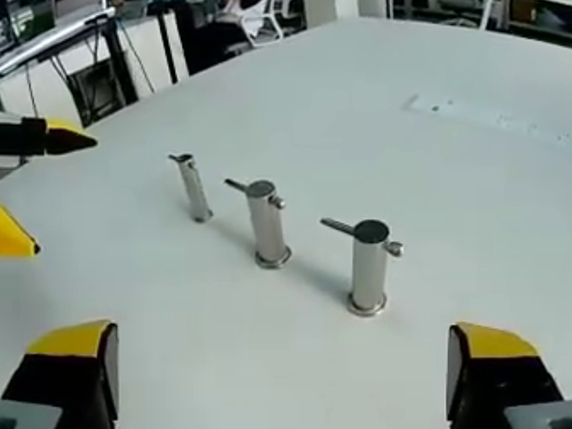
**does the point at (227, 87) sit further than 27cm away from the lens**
Yes.

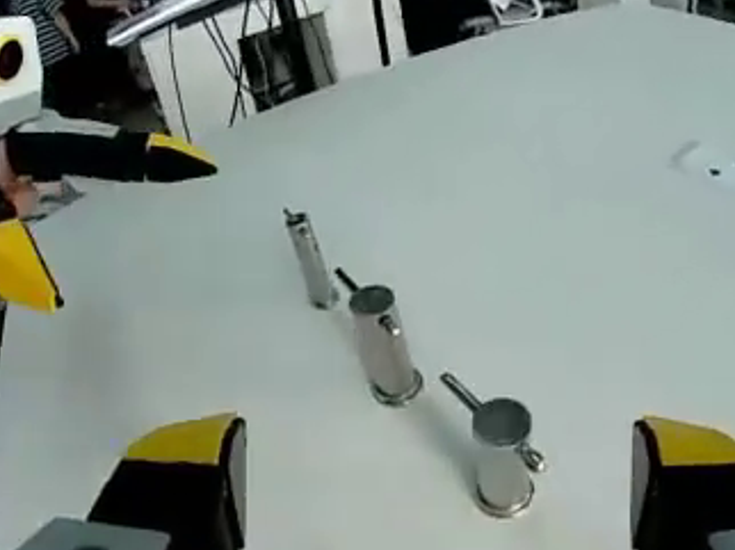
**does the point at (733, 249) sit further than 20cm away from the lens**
Yes.

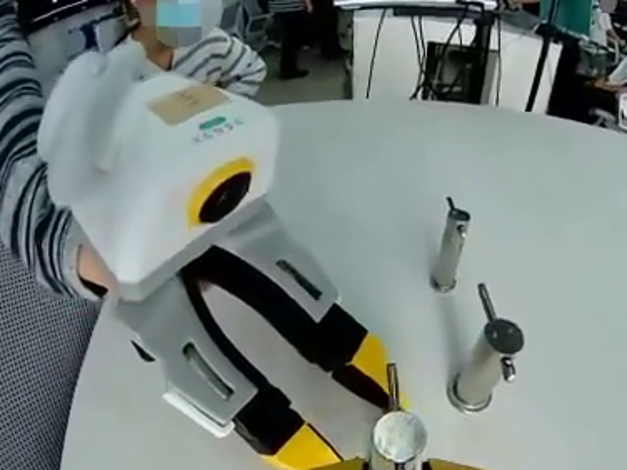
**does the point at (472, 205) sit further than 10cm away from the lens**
Yes.

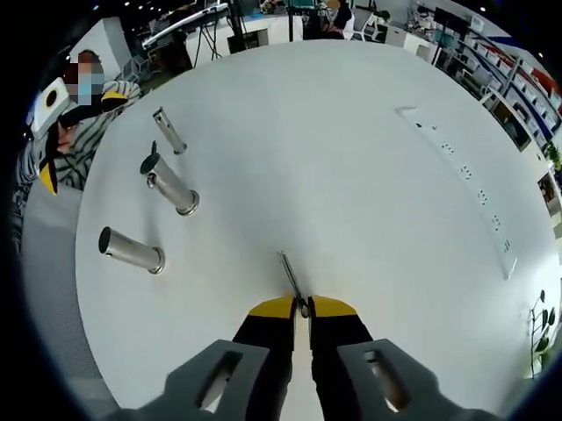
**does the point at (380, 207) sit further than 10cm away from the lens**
Yes.

